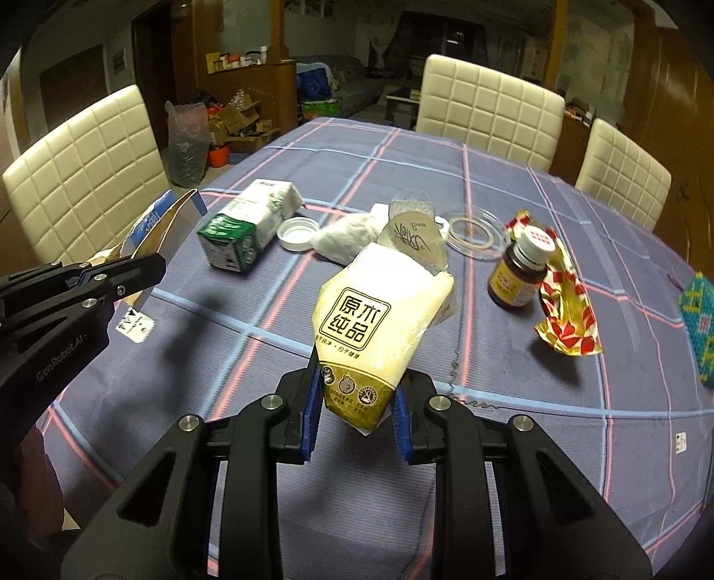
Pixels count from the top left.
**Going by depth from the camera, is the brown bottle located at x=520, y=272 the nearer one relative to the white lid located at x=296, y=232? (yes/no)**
Yes

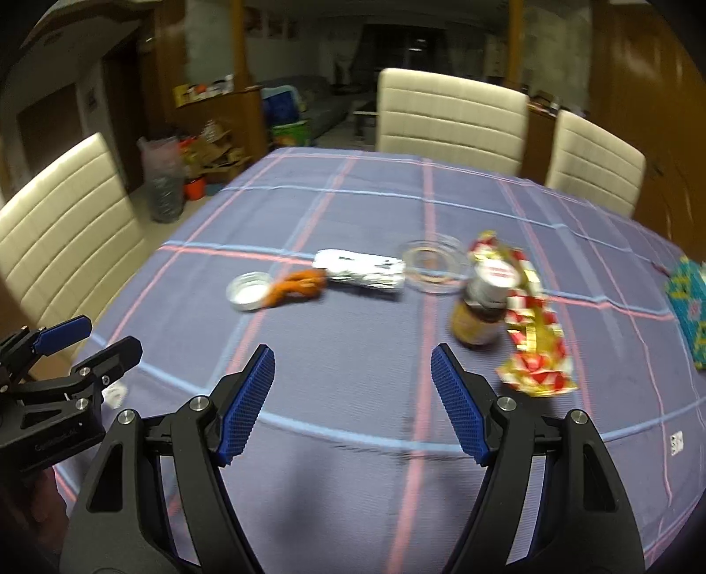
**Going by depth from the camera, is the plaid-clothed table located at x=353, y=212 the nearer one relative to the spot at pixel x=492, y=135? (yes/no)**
Yes

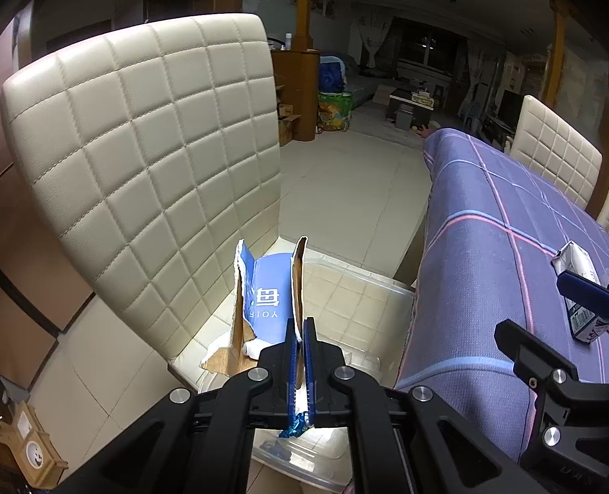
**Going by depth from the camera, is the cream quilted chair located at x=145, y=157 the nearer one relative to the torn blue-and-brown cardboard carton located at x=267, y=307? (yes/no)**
No

